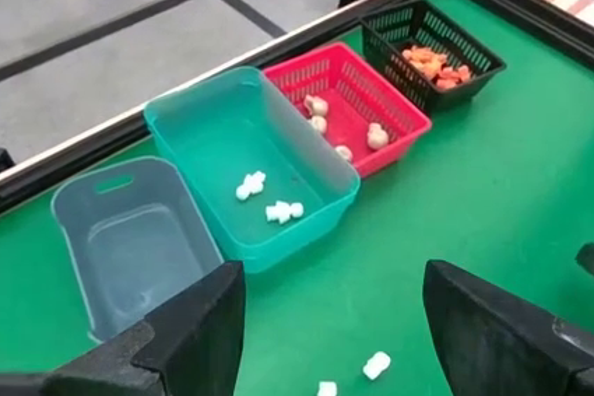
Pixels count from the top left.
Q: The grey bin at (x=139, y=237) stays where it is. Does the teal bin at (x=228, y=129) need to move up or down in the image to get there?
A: Down
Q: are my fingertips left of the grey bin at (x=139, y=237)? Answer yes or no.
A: No
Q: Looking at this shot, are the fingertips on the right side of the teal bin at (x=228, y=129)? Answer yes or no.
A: Yes
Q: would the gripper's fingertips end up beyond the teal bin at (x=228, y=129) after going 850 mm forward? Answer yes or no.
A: Yes
